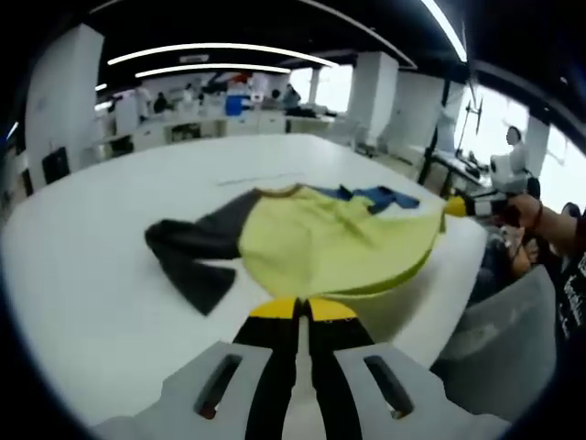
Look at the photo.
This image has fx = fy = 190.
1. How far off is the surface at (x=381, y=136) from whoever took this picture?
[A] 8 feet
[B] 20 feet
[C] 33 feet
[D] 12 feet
D
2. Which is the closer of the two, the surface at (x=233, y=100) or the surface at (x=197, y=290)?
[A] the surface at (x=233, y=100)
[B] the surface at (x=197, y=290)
B
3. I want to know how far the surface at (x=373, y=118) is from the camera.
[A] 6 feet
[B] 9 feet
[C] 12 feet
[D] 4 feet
C
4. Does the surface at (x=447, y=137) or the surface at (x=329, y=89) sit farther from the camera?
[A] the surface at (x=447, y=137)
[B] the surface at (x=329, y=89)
B
